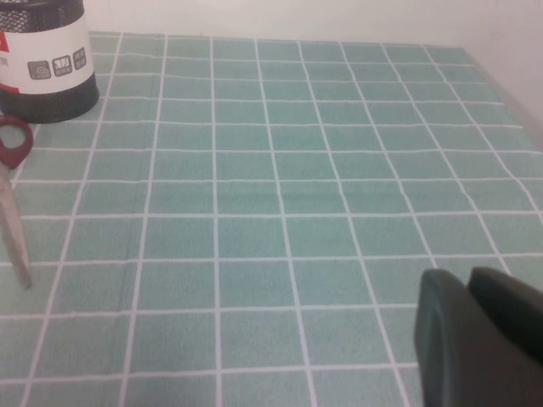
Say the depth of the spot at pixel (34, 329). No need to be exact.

Roughly 11 in

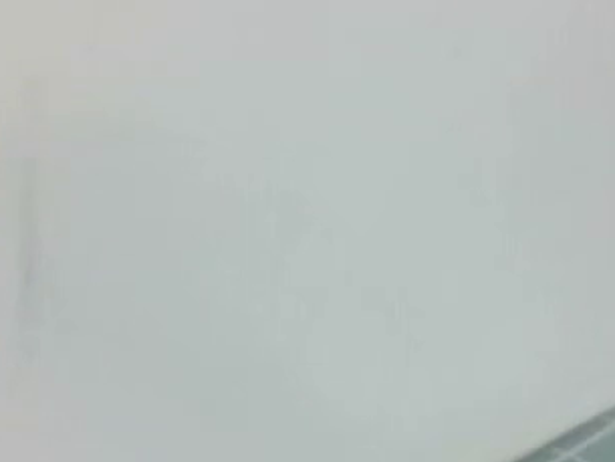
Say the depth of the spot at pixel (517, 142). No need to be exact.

Roughly 16 in

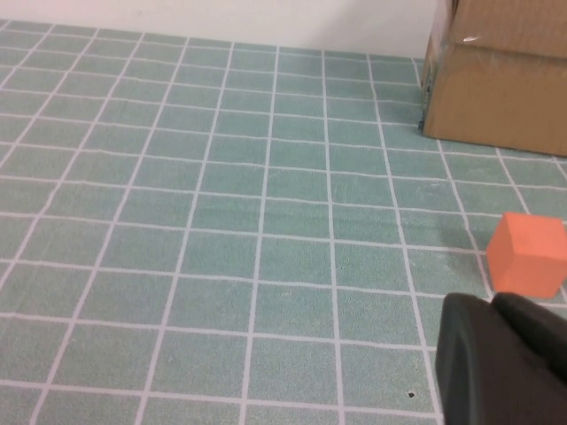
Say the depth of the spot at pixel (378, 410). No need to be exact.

Roughly 11 in

